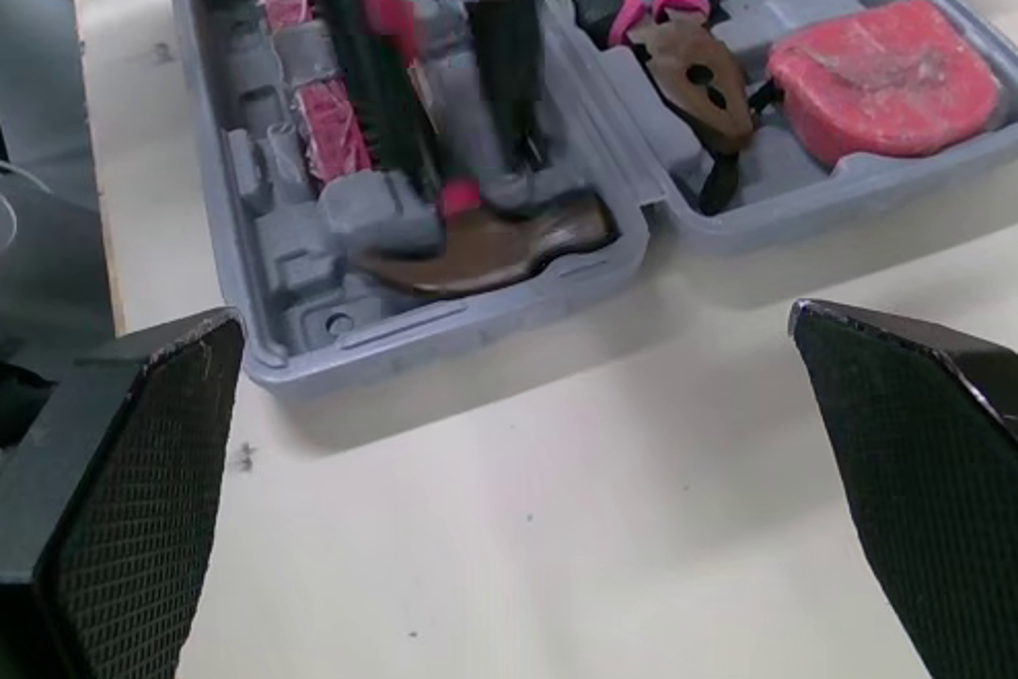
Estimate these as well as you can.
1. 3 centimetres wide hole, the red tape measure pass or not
No
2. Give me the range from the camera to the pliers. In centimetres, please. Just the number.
26.4
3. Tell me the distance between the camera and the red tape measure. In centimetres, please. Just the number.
24.1
